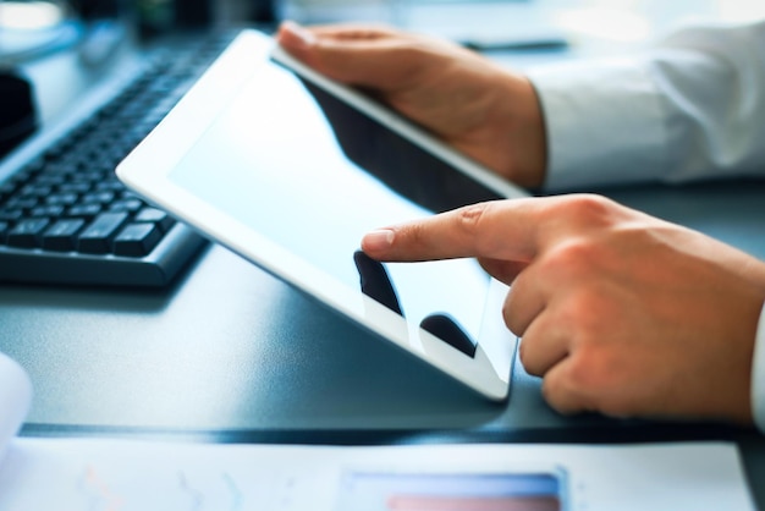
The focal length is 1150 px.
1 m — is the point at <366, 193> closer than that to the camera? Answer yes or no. yes
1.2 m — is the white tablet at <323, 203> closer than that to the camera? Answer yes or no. yes
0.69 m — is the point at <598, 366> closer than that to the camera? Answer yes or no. yes
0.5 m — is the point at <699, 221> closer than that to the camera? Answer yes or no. no
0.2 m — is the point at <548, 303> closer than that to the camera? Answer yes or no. no
